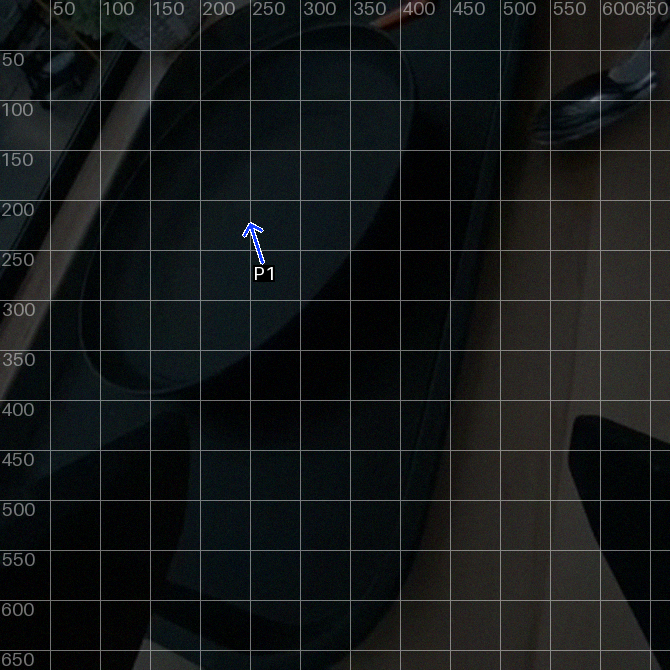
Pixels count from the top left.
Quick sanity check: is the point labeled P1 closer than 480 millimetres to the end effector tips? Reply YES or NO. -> YES
